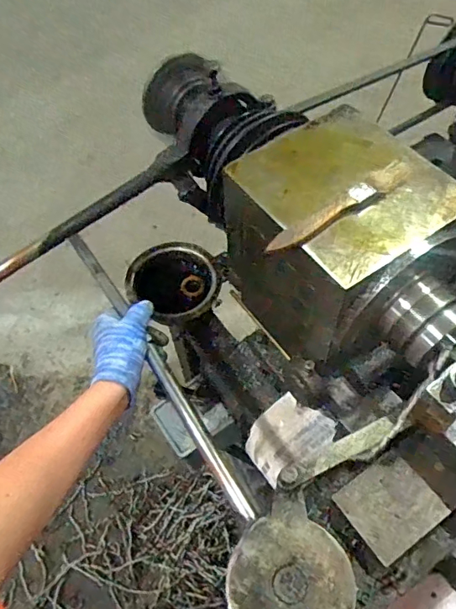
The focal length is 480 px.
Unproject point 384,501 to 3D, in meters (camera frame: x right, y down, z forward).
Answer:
(0.136, 0.172, 0.421)

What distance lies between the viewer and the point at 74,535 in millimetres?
1227

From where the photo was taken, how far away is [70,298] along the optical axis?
171.2 cm

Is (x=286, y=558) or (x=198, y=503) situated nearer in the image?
(x=286, y=558)

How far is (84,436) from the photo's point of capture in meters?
0.45

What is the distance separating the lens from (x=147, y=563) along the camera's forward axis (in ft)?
3.77

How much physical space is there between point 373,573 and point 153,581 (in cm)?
89.6

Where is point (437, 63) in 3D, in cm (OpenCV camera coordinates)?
(29.4, -33.7, 68.9)

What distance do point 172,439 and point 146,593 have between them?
67.2 cm

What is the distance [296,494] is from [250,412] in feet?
0.85

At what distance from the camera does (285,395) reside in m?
0.62

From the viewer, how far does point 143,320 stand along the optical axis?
53.3 cm

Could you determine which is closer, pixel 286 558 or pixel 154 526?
pixel 286 558

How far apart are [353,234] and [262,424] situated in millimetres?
315

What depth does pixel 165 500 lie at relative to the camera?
124.1 centimetres

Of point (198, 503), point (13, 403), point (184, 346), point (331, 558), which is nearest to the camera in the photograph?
point (331, 558)

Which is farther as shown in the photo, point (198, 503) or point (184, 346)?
point (198, 503)

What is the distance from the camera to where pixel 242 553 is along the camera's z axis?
0.40 m

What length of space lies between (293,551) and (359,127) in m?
0.39

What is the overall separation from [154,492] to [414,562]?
3.213 feet

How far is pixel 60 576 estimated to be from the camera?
1188 mm

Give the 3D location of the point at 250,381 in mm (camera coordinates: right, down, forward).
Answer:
(32, 108, 679)

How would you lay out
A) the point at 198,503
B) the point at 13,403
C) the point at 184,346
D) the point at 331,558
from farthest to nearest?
the point at 13,403 → the point at 198,503 → the point at 184,346 → the point at 331,558
